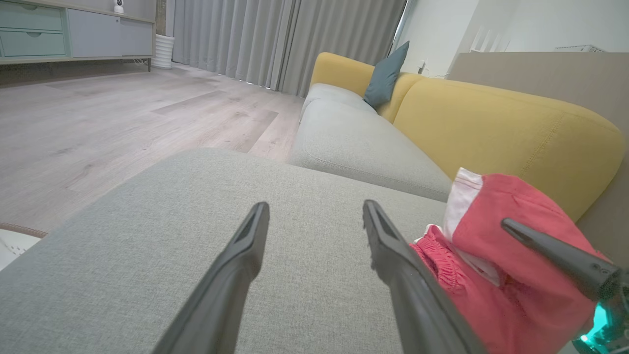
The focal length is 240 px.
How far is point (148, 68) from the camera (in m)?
2.556
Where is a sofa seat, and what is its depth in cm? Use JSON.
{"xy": [350, 145], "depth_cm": 78.4}
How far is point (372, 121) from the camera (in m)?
1.261
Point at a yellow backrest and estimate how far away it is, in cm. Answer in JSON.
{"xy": [485, 129], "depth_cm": 80.1}
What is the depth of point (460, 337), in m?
0.054
